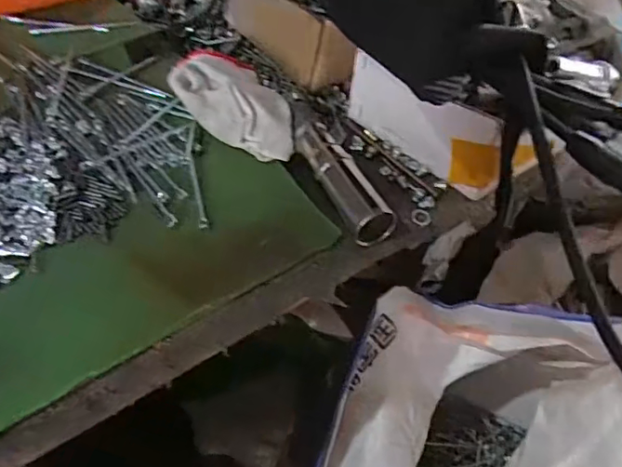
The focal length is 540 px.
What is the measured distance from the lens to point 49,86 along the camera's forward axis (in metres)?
0.406

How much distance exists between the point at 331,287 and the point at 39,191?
0.193 metres

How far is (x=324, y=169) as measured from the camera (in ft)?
1.170

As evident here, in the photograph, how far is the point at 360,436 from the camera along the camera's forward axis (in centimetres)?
48.6

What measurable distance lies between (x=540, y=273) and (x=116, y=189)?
630mm

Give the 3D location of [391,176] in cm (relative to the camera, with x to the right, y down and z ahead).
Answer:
(5.7, -4.0, 38.2)

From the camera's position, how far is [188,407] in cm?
59.5

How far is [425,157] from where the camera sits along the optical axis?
0.381m

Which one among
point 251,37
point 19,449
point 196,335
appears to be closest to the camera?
point 19,449

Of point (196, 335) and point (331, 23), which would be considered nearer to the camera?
point (196, 335)

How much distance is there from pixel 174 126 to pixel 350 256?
0.160 meters

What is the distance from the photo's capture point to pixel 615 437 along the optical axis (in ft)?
1.200

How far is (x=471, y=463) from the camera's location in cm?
68.5

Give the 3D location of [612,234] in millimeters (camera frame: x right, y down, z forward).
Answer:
(430, 2, 782)

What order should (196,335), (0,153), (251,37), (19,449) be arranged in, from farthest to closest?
1. (251,37)
2. (0,153)
3. (196,335)
4. (19,449)

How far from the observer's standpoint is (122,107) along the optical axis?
398 mm

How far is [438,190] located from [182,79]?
0.189 metres

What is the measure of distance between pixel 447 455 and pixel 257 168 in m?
0.512

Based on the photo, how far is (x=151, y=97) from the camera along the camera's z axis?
0.404 m

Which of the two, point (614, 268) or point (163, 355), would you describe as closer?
point (163, 355)

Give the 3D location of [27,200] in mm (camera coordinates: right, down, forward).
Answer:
(-175, -20, 334)

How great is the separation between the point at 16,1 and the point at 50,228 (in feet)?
0.853

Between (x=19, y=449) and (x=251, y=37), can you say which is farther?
(x=251, y=37)
